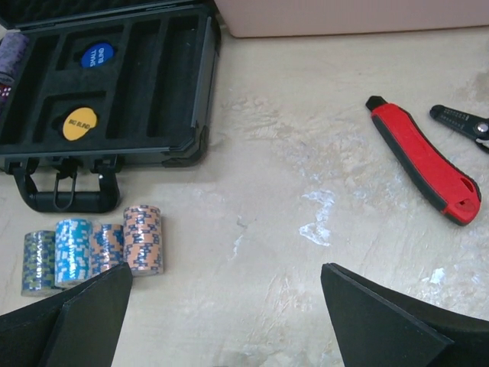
Straight-line range from the fingertips to the case near (x=145, y=92): 326mm.
The TCP must translate sideways to align with the red utility knife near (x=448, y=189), by 202mm right.
The along-axis distance from the fingertips to the red utility knife works out to 134mm.
Looking down the gripper's axis, the fingertips are behind the yellow button by 280mm.
